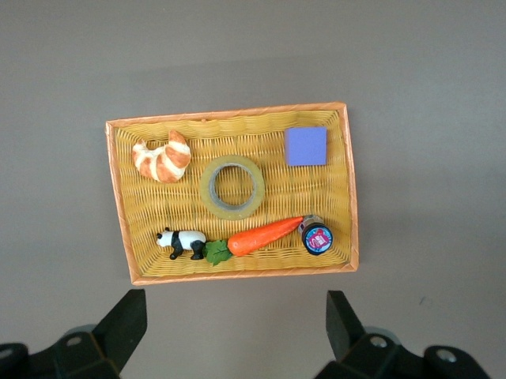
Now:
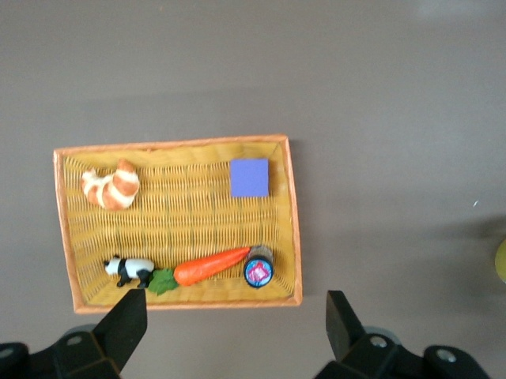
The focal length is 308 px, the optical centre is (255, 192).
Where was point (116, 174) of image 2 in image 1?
[169, 146]
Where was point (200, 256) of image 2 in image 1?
[251, 227]
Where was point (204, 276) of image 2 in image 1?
[257, 246]
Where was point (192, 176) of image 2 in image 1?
[242, 147]
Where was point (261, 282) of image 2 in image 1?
[321, 248]
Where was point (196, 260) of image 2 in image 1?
[248, 230]
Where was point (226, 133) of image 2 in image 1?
[276, 102]
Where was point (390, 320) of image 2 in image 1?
[436, 285]
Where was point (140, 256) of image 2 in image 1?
[190, 228]
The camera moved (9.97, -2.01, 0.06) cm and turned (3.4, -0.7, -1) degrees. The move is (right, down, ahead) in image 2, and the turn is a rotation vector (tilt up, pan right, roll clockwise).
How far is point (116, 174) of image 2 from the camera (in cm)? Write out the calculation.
Match in image 1: (169, 146)
Lens distortion: small
Corrected for the turn = (169, 146) rotated by (-3.4, 0.7, 1) degrees = (174, 163)
Shift in x = 174 - 116 = 58 px
Pixels from centre = 174 - 255 = -81 px
Depth = (focal length × move right - pixels from centre × move ahead) / shift = (308 × 9.97 - (-81) × 0.06) / 58 = (3070.76 - (-4.86)) / 58 = 3075.62 / 58 = 53.0 cm
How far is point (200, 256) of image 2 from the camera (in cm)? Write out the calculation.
Match in image 1: (251, 227)
Lens distortion: small
Corrected for the turn = (251, 227) rotated by (-3.4, 0.7, 1) degrees = (254, 246)
Shift in x = 254 - 200 = 54 px
Pixels from centre = 254 - 255 = -1 px
Depth = (focal length × move right - pixels from centre × move ahead) / shift = (308 × 9.97 - (-1) × 0.06) / 54 = (3070.76 - (-0.06)) / 54 = 3070.82 / 54 = 56.9 cm
